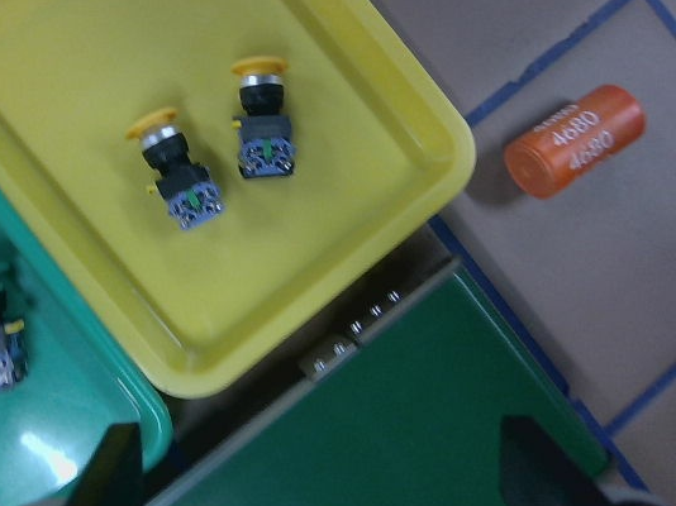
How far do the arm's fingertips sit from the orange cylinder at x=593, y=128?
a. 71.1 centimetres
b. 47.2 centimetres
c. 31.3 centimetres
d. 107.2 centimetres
c
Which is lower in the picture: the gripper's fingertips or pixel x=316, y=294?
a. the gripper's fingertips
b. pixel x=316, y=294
a
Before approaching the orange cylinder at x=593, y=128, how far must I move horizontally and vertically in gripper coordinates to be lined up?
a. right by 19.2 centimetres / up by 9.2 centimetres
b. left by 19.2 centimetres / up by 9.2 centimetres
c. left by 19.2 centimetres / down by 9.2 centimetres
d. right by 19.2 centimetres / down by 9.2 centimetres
a
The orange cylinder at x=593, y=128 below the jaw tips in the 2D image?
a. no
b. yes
a
